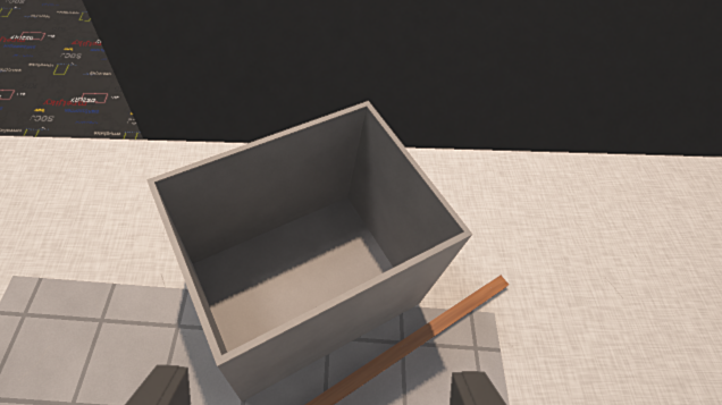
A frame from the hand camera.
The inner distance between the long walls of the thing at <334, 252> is 8.8 cm.
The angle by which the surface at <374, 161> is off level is 90 deg.
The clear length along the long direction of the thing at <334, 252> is 11.8 cm.
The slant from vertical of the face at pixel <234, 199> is 0 deg.
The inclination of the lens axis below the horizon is 58 deg.
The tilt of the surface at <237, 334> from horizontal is 0 deg.
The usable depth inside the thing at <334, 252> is 9.6 cm.
